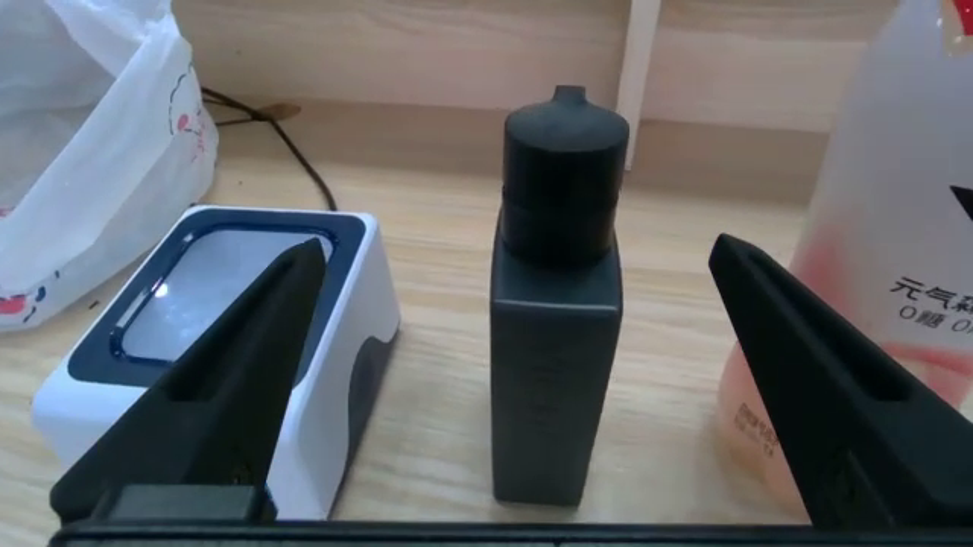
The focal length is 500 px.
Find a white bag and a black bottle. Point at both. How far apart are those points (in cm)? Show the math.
White bag: at (107, 123), depth ≈ 25.6 cm
Black bottle: at (555, 275), depth ≈ 13.9 cm
Gap across the image ≈ 23.0 cm
Depth gap = 25.6 - 13.9 = 11.7 cm
Straight-line distance = √(gap across the image² + depth gap²) = √(23.0² + 11.7²) = 25.8 cm
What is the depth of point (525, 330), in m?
0.136
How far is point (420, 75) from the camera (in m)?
0.478
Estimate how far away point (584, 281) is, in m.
0.137
